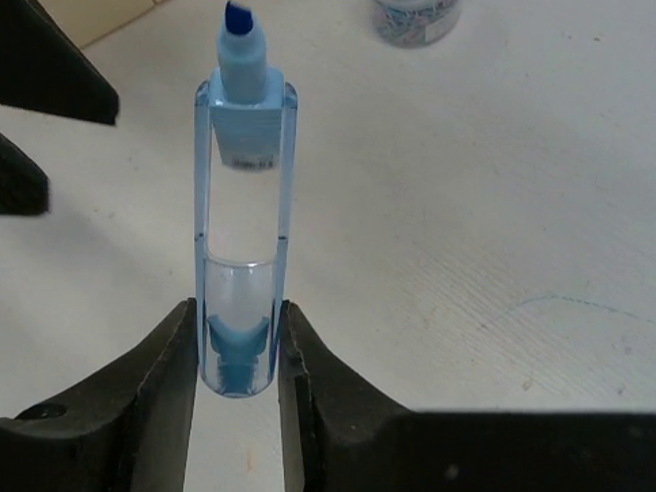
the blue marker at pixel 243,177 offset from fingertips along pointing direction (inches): 0.8
